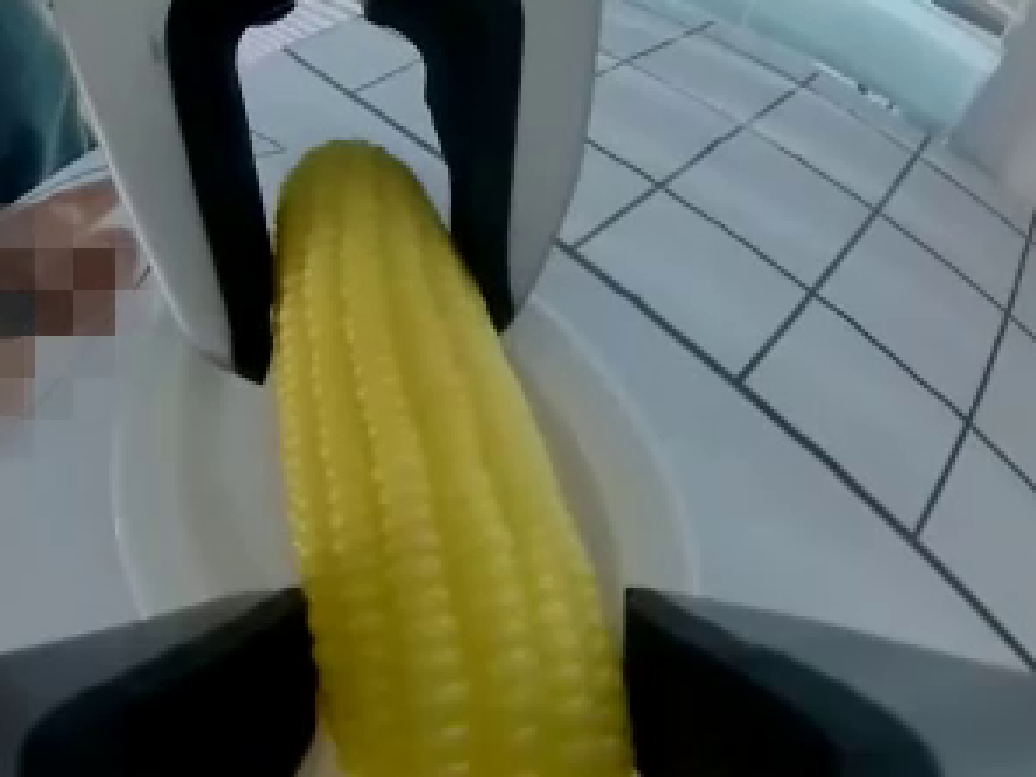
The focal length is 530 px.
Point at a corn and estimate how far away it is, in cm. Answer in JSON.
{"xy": [463, 652], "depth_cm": 6.8}
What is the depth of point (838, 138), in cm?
21.0
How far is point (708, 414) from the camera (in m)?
0.143
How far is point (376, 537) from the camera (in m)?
0.079
